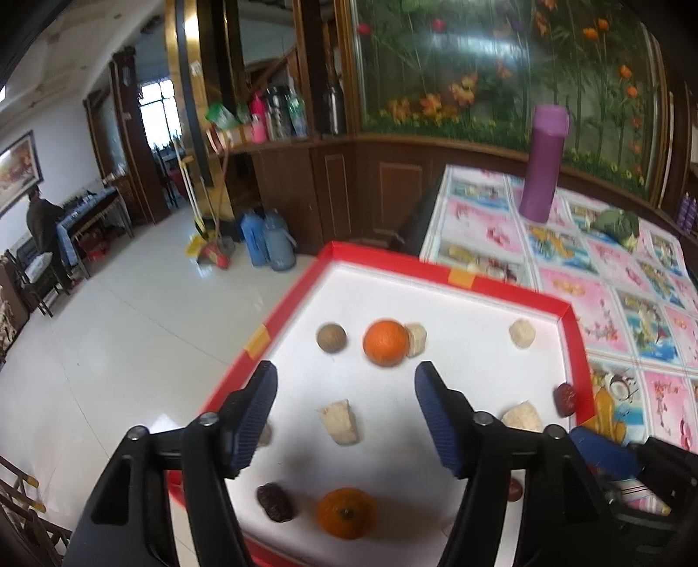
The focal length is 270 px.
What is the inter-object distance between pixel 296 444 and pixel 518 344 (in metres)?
0.20

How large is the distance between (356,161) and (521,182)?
3.388ft

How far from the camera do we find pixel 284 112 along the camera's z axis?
1.36 meters

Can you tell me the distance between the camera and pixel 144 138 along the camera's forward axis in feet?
7.11

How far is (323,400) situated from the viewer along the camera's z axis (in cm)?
17.7

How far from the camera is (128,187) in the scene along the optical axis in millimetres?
2473

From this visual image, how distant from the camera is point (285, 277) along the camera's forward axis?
63.27 inches

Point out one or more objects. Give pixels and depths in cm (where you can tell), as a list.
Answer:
- bright paned window [159, 114]
- tall purple flask [543, 164]: 32.3 cm
- red tray [454, 273]: 24.2 cm
- glossy pale tiled floor [131, 314]: 147.7 cm
- framed landscape painting [20, 172]
- pink-and-blue fruit-print cloth [611, 284]

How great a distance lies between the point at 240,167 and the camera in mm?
1732

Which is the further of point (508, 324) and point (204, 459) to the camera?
point (508, 324)

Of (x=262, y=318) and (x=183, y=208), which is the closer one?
(x=262, y=318)

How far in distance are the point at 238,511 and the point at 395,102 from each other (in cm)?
154.3

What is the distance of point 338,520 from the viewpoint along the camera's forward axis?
0.10 m

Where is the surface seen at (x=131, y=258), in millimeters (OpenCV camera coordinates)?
(-2256, -390, 2150)

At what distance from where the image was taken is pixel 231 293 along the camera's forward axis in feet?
5.08

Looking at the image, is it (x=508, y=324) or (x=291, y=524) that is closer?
(x=291, y=524)

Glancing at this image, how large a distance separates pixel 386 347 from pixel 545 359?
0.15 metres

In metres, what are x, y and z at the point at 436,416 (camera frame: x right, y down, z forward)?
(0.033, 0.044, 0.087)
